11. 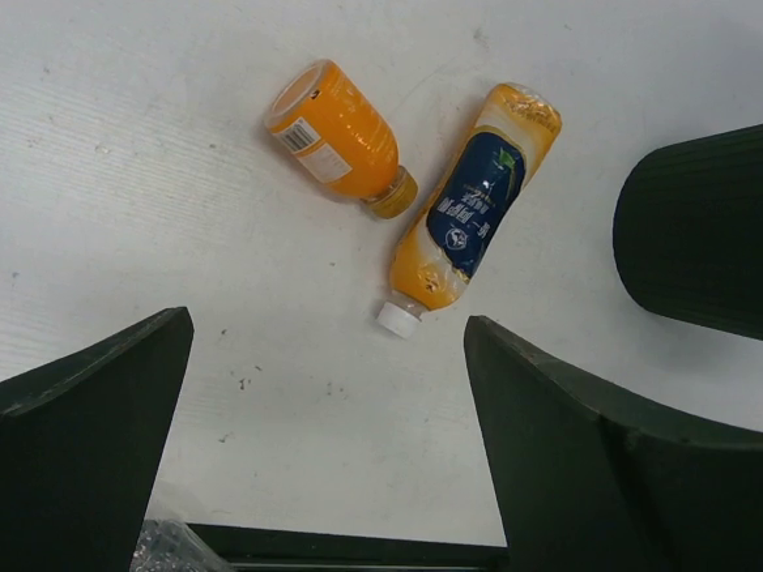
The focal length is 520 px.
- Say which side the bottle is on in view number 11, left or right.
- right
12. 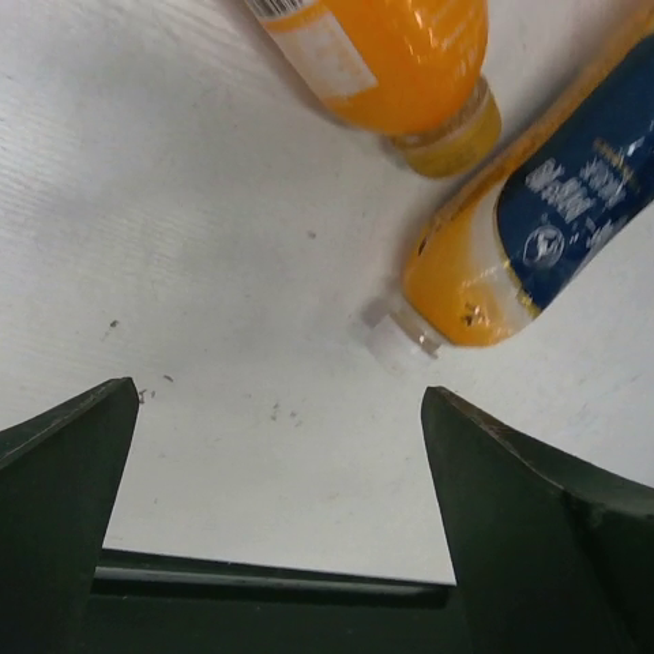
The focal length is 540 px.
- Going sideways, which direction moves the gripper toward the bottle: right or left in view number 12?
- right
